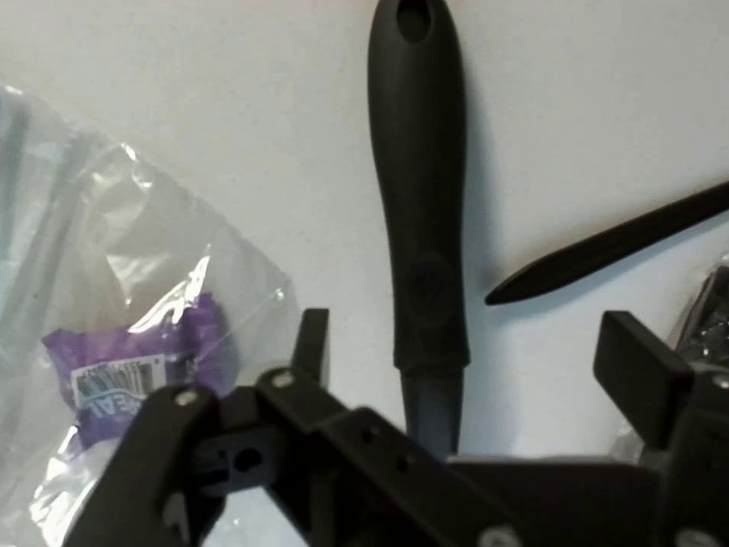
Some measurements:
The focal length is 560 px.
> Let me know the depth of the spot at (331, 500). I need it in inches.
Approximately 3.9 inches.
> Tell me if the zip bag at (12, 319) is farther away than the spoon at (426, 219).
Yep.
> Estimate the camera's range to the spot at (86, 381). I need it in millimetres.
Approximately 179 millimetres.
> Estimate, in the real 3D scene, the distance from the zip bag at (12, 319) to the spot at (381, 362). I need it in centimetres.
Approximately 13.0 centimetres.
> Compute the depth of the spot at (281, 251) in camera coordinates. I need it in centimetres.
Approximately 19.1 centimetres.
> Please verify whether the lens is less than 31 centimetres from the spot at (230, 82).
Yep.
